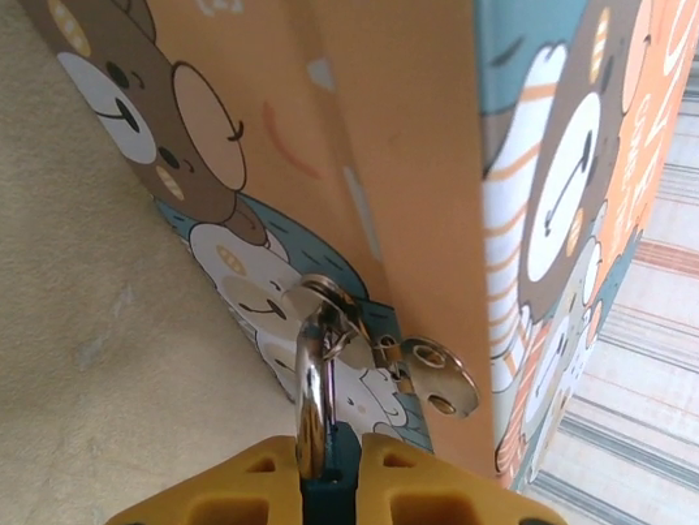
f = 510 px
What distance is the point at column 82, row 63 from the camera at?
0.071 m
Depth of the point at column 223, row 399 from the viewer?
0.136 m
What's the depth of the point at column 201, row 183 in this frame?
0.075 m
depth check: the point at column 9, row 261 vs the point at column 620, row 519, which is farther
The point at column 620, row 519
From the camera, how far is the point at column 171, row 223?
0.104 m
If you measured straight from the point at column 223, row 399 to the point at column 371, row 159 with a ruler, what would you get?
0.105 m
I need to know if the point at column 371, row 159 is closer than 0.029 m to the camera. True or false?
False
